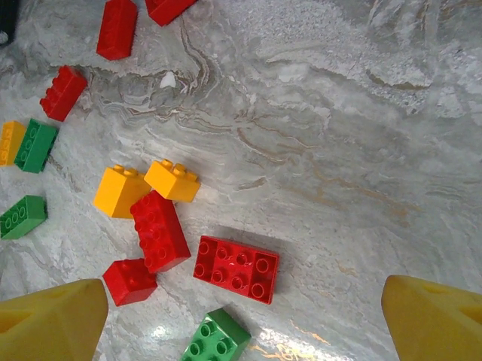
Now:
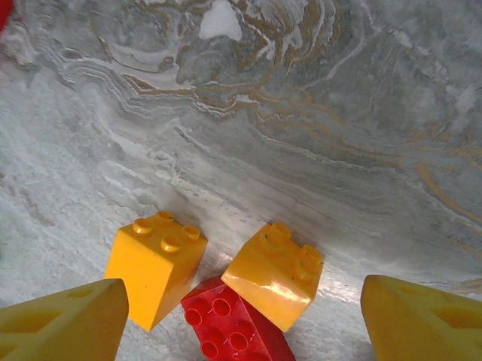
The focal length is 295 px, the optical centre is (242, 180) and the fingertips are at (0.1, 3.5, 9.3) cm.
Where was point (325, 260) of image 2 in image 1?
[201, 181]
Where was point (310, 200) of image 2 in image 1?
[197, 153]
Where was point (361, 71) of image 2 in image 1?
[217, 93]
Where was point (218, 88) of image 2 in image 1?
[164, 108]
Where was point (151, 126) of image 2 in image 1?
[135, 130]
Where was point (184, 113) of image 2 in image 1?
[150, 121]
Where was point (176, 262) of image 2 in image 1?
[128, 178]
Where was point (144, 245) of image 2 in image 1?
[115, 171]
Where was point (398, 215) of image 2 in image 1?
[230, 153]
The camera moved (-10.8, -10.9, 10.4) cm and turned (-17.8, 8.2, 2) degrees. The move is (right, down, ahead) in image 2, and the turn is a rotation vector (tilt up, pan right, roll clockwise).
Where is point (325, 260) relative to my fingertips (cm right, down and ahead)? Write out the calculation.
Match in image 1: (201, 181)
Lens distortion: small
With the camera's turn undone = (201, 181) rotated by (17.8, -8.2, -2) degrees = (152, 87)
Shift in x = 152 − 325 = -173 px
Pixels from centre = 152 − 242 = -90 px
Depth = (focal length × move right − pixels from centre × move ahead) ÷ shift = (295 × (-10.8) − (-90) × 10.4) ÷ (-173) = (-3186 − (-936)) ÷ (-173) = -2250 ÷ (-173) = 13.0 cm
Right of the camera = (x − centre x) × depth ÷ focal length = (325 − 242) × 13.0 ÷ 295 = 3.7 cm
Down from the camera = (y − centre y) × depth ÷ focal length = (260 − 180) × 13.0 ÷ 295 = 3.5 cm
From the fingertips = (right, down, depth) − fingertips = (3.7, 3.5, 13.0) − (0.1, 3.5, 9.3) = (3.6, 0.0, 3.7) cm
Is that point where the fingertips would close? no
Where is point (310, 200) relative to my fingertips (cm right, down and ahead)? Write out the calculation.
Match in image 1: (197, 153)
Lens distortion: small
With the camera's turn undone = (197, 153) rotated by (17.8, -8.2, -2) degrees = (144, 54)
Shift in x = 144 − 310 = -166 px
Pixels from centre = 144 − 242 = -98 px
Depth = (focal length × move right − pixels from centre × move ahead) ÷ shift = (295 × (-10.8) − (-98) × 10.4) ÷ (-166) = (-3186 − (-1019.2)) ÷ (-166) = -2166.8 ÷ (-166) = 13.1 cm
Right of the camera = (x − centre x) × depth ÷ focal length = (310 − 242) × 13.1 ÷ 295 = 3.0 cm
Down from the camera = (y − centre y) × depth ÷ focal length = (200 − 180) × 13.1 ÷ 295 = 0.9 cm
From the fingertips = (right, down, depth) − fingertips = (3.0, 0.9, 13.1) − (0.1, 3.5, 9.3) = (2.9, -2.6, 3.8) cm
Is that point where the fingertips would close? no
